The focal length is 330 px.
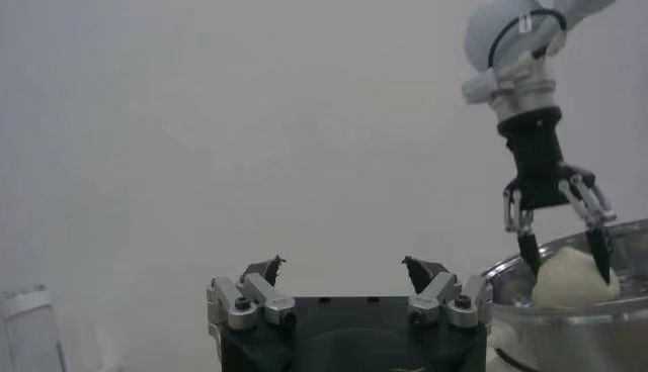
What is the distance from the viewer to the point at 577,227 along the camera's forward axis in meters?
0.676

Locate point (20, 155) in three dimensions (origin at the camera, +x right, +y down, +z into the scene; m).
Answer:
(-0.603, -0.064, 0.651)

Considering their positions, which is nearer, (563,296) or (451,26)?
(563,296)

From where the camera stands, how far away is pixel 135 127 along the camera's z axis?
652 millimetres

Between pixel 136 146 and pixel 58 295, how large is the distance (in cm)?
33.4

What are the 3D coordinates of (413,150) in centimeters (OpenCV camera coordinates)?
(17.6, -7.5, 67.0)

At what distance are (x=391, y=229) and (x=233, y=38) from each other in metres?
0.490

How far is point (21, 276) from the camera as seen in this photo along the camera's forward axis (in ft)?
2.134

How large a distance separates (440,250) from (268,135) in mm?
413

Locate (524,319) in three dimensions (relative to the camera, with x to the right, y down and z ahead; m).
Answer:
(0.197, 0.131, 0.326)

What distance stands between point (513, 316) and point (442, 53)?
52.2cm

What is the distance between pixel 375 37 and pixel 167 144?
0.462m

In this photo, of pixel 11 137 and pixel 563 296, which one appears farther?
pixel 11 137

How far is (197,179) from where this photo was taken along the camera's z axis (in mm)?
655

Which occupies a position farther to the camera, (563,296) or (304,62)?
(304,62)

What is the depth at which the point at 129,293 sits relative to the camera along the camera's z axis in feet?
2.140

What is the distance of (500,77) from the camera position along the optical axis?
351 mm

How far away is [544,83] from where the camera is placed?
35.0 cm

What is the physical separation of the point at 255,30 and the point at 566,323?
0.662 metres

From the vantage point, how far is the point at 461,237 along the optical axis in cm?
67.2

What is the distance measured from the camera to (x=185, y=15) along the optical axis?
64.8cm
